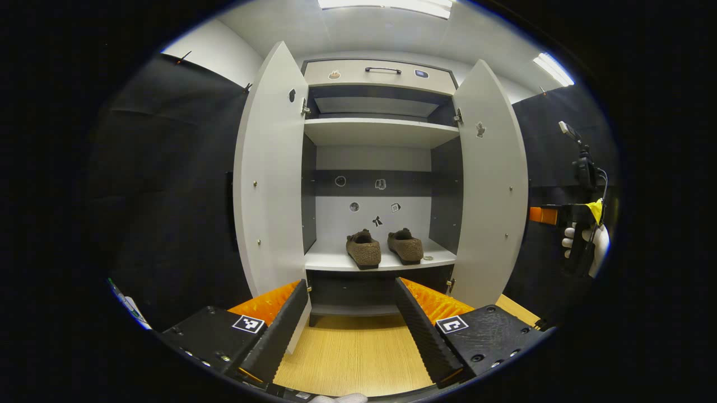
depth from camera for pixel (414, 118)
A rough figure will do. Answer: approximately 70 centimeters
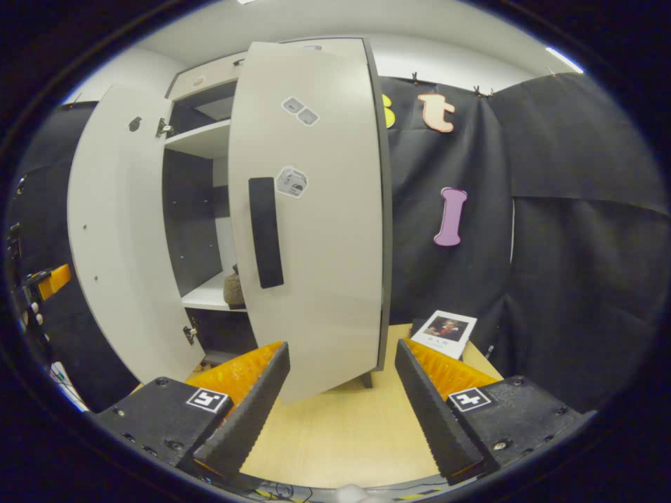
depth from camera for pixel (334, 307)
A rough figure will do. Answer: approximately 38 centimeters
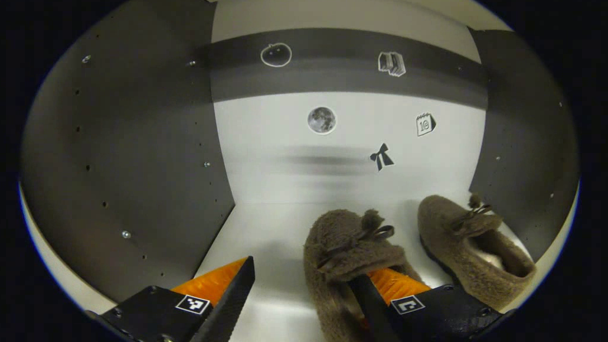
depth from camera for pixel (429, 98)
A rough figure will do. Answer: approximately 24 centimeters
